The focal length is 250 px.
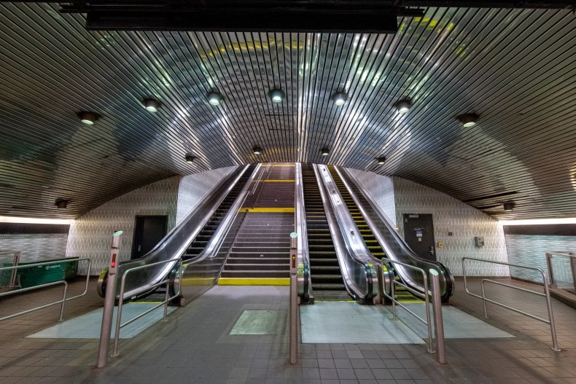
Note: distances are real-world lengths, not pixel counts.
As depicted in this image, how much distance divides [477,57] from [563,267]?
22.0 ft

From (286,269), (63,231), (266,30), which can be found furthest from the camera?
(63,231)

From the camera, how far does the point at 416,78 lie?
3.38 m

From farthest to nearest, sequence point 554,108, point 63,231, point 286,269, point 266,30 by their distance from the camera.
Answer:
point 63,231
point 286,269
point 554,108
point 266,30

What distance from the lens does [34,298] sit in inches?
220

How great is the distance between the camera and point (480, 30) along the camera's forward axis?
2461 mm

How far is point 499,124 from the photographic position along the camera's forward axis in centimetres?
396

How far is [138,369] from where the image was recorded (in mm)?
2490

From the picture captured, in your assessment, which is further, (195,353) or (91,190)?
(91,190)

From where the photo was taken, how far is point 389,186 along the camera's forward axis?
8562 millimetres

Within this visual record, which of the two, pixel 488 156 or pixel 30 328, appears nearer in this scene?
pixel 30 328

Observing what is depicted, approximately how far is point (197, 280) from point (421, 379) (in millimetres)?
4207

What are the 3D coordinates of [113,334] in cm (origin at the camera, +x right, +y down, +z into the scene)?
(-231, 189, 335)

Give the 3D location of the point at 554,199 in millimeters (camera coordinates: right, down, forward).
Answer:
(5982, 164, 5672)

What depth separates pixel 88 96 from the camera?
11.5 feet

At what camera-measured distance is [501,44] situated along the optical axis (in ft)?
8.47

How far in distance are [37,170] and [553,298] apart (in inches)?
437

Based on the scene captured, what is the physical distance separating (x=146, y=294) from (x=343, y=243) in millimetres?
4738

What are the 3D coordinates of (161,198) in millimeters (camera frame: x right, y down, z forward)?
(-4072, 211, 8133)

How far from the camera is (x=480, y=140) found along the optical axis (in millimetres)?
4555

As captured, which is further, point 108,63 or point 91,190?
point 91,190

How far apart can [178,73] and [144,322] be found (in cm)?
364

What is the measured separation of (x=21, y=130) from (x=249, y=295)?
4.63 m
